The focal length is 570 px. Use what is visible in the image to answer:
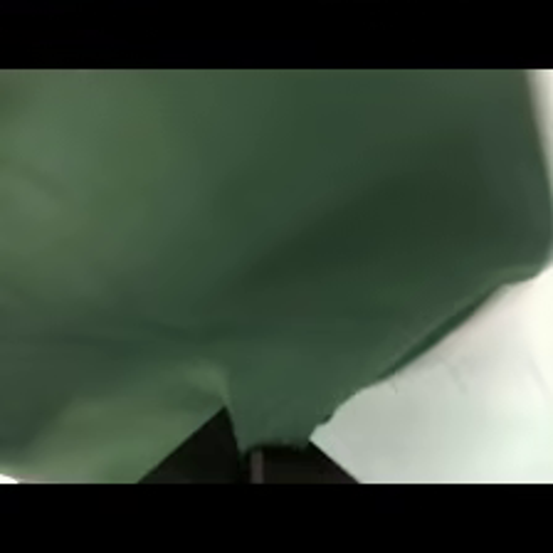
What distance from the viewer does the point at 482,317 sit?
0.826 feet

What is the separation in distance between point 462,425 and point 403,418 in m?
0.030

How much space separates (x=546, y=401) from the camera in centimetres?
24.3

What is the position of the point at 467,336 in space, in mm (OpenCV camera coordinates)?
(104, 14, 258)

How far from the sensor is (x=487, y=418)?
0.854ft

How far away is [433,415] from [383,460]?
4.1cm

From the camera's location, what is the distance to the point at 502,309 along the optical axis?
0.246 metres

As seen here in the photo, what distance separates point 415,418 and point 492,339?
0.190 feet

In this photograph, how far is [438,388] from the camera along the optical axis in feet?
0.895

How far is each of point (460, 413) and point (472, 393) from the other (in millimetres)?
12

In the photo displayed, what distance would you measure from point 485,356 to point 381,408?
0.206ft

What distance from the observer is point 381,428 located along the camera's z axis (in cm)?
29.8

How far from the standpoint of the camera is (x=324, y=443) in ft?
1.062

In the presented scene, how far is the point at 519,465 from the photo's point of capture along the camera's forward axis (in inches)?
10.03

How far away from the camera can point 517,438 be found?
0.253m

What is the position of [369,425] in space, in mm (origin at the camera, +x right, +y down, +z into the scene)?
(69, 64, 303)

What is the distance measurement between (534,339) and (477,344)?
2.3cm

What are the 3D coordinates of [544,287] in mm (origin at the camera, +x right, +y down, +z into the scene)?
(125, -8, 234)
